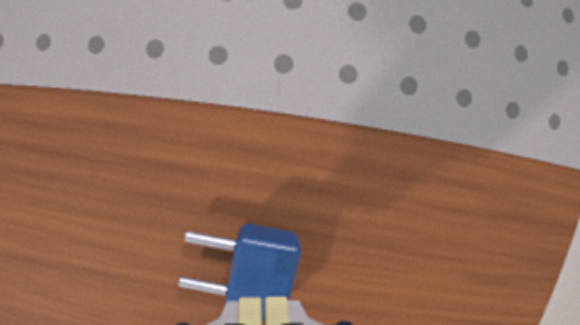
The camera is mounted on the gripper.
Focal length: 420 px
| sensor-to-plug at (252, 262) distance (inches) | 5.7 |
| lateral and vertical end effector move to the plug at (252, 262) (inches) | 0.1 left, 0.6 up |
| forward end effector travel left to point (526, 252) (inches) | 1.2 |
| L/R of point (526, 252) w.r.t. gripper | right |
